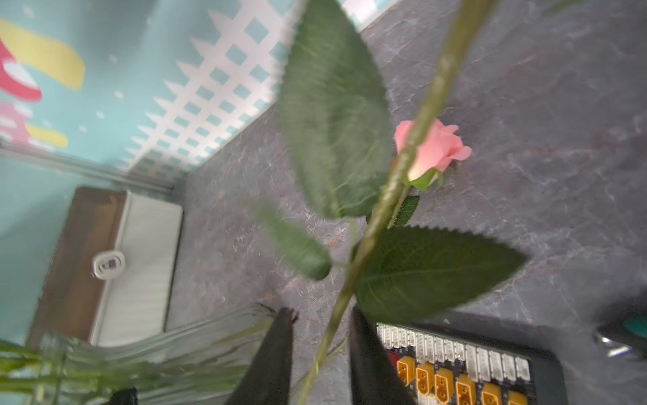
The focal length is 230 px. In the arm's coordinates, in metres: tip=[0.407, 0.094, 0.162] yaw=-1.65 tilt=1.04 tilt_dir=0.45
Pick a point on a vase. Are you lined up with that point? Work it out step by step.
Vase: pixel (185, 366)
Going straight down, the gripper lands at: (429, 310)
Error right in the picture ≈ -0.216 m
Error up in the picture ≈ -0.055 m
Picture right, in the arm's axes = (cos(yaw), sin(yaw)) = (cos(-1.65), sin(-1.65)) = (-0.079, -0.997)
Picture up, in the arm's axes = (-sin(yaw), cos(yaw)) = (0.997, -0.079)
Move = error right * picture right + error up * picture up = -0.216 * (-0.079, -0.997) + (-0.055) * (0.997, -0.079) = (-0.038, 0.220) m
New position = tip + move = (0.407, 0.094) + (-0.038, 0.220) = (0.369, 0.314) m
Length of the move = sqrt((-0.038)^2 + 0.220^2) = 0.223 m
Lined up (within 0.02 m)? 0.223 >= 0.02, so no
